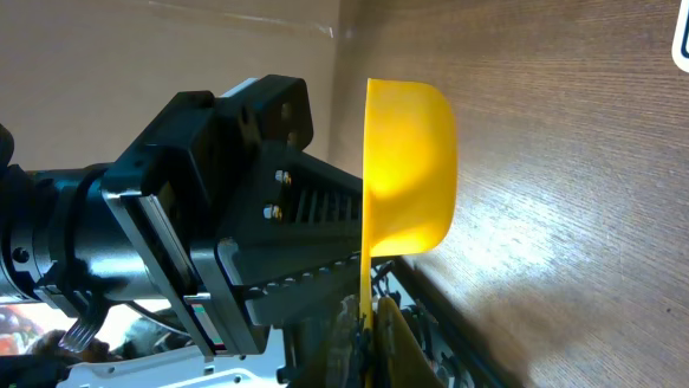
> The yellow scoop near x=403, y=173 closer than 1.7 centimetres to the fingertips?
no
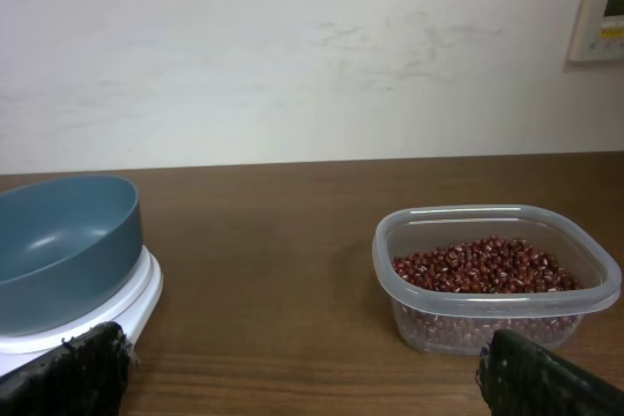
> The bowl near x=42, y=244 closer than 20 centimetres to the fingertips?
no
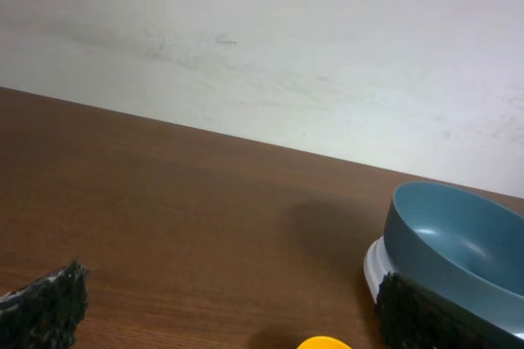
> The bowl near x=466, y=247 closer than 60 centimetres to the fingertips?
yes
